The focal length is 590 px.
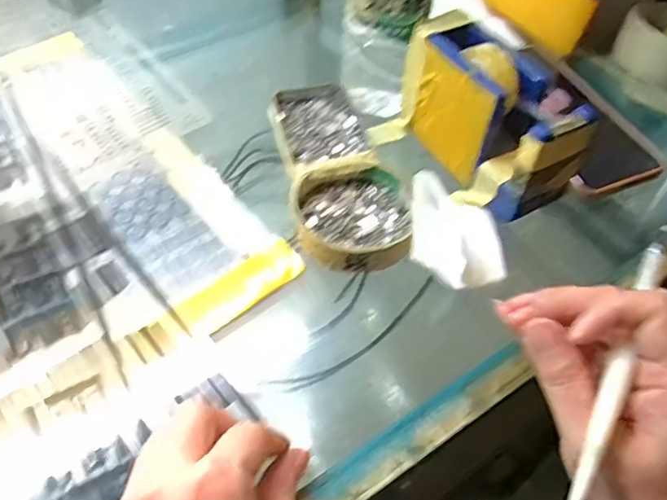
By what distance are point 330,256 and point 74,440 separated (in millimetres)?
172

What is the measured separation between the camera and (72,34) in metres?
0.523

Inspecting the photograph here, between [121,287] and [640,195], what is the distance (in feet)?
1.573

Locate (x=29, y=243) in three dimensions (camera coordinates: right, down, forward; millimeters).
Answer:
(-193, -4, 375)

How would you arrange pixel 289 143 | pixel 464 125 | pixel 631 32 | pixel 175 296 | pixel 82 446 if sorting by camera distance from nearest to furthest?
pixel 82 446
pixel 175 296
pixel 464 125
pixel 289 143
pixel 631 32

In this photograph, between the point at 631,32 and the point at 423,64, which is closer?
the point at 423,64

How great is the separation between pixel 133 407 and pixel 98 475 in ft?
0.119

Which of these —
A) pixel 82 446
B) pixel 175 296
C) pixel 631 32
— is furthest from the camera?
pixel 631 32

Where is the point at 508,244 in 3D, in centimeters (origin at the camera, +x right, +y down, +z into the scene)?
(21.1, -0.6, 70.6)

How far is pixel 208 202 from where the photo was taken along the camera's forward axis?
40.2cm

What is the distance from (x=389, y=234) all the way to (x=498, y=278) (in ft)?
0.242

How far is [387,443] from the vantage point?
0.989 ft

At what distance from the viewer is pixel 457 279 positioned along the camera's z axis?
359 millimetres

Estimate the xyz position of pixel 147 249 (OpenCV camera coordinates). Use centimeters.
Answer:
(-11.8, 0.0, 37.4)

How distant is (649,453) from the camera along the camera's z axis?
0.241 meters

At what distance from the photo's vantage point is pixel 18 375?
31.8 centimetres

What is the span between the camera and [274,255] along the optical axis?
37.5cm

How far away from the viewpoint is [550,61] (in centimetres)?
51.1

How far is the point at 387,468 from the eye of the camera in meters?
0.297

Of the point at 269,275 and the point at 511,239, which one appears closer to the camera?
the point at 269,275

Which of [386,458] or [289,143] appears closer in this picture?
[386,458]

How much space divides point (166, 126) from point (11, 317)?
0.590ft

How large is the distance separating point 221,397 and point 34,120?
0.278m
